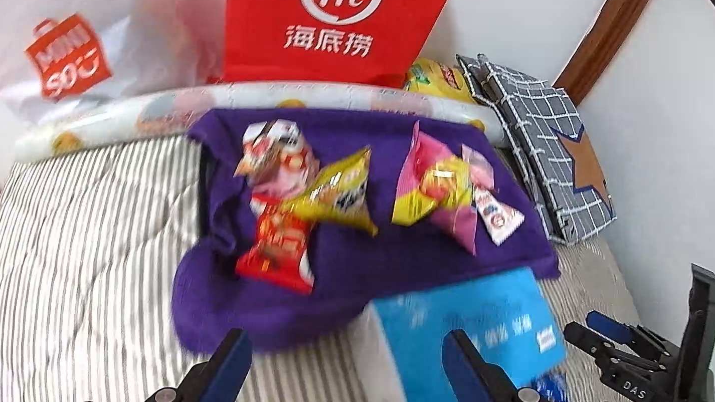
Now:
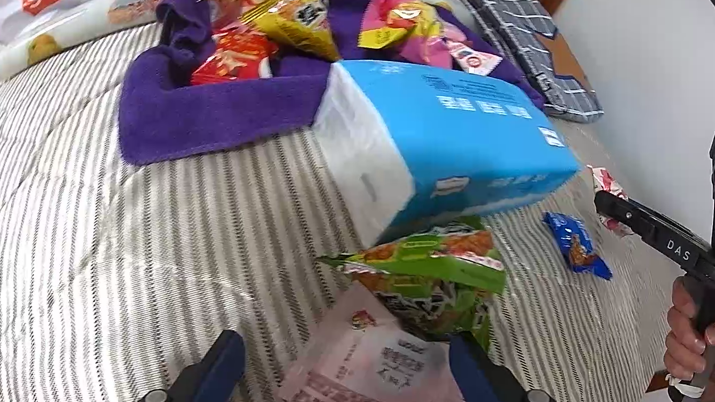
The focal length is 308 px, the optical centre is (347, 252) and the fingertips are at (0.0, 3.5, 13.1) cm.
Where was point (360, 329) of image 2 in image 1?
out of view
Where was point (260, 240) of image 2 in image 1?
out of view
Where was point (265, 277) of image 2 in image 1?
out of view
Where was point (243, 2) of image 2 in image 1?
[281, 165]
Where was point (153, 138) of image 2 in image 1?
[207, 336]
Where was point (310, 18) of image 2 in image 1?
[348, 204]
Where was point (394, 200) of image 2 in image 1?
out of view
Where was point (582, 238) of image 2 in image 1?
[558, 398]
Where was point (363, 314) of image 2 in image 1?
out of view
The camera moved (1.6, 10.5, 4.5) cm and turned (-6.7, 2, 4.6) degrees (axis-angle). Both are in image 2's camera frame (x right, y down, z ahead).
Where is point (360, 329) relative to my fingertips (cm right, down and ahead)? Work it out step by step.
Match in image 1: out of view, so can't triangulate
Depth ~ 11.5 cm
Right of the camera = (x - centre x) * depth / focal length = (360 - 347) * 11.5 / 308 = 0.5 cm
Down from the camera = (y - centre y) * depth / focal length = (329 - 252) * 11.5 / 308 = 2.9 cm
From the fingertips = (right, down, depth) - fingertips = (0.5, 2.9, 11.5) - (0.0, 3.5, 13.1) = (0.5, -0.6, -1.6) cm
Between the fingers? yes
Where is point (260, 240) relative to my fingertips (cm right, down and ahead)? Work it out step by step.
Match in image 1: out of view, so can't triangulate
Depth ~ 14.3 cm
Right of the camera = (x - centre x) * depth / focal length = (260 - 347) * 14.3 / 308 = -4.0 cm
Down from the camera = (y - centre y) * depth / focal length = (240 - 252) * 14.3 / 308 = -0.6 cm
From the fingertips = (right, down, depth) - fingertips = (-4.0, -0.6, 14.3) - (0.0, 3.5, 13.1) = (-4.0, -4.1, 1.2) cm
Between the fingers? no
